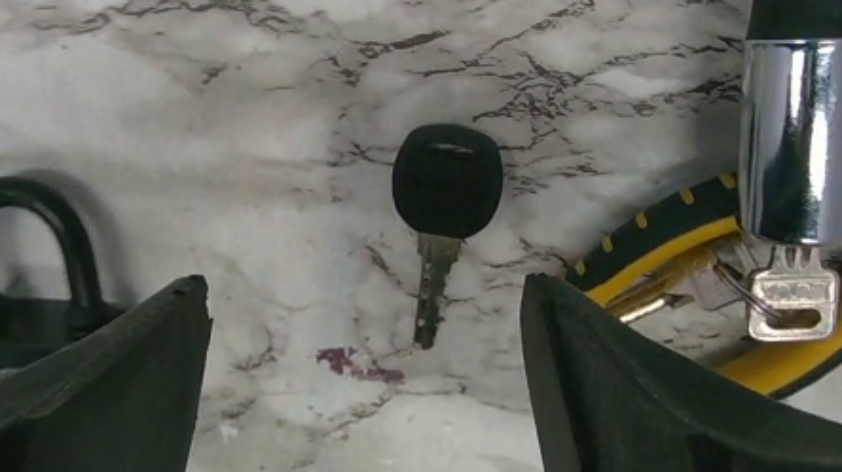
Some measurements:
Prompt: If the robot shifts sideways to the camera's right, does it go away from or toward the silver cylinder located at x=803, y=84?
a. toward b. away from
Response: a.

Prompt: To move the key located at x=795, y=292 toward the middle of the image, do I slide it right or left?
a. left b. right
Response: a.

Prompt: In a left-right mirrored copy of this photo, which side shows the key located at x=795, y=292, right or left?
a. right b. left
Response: b.

